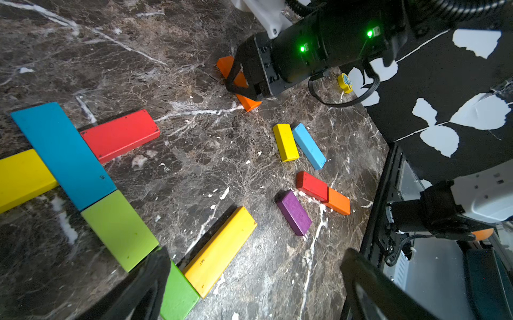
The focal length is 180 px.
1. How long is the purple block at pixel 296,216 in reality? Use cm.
Roughly 6.1cm.
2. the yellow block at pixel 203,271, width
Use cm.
Roughly 3.3cm.
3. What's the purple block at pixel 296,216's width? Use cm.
Roughly 3.2cm.
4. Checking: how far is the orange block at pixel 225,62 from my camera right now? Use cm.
Roughly 28.7cm.
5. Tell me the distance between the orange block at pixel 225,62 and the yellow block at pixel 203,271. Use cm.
Roughly 26.9cm.
